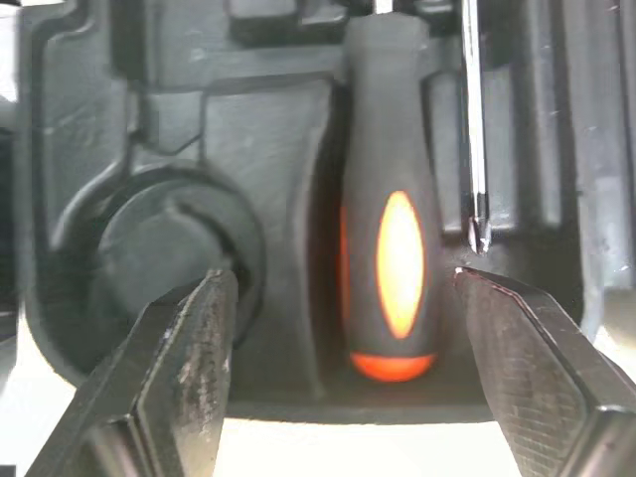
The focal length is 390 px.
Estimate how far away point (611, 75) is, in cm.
9.5
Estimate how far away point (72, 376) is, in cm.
9.3
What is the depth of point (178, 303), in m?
0.07
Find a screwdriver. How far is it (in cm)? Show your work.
Pixel: (390, 221)
Opposite edges: (343, 190), (434, 190)
Size in pixels = 434 - 343 = 91 px
Physical size: about 2.4 cm
Depth = focal length * physical size / size in pixels = 390 * 2.4 / 91 = 10.3 cm
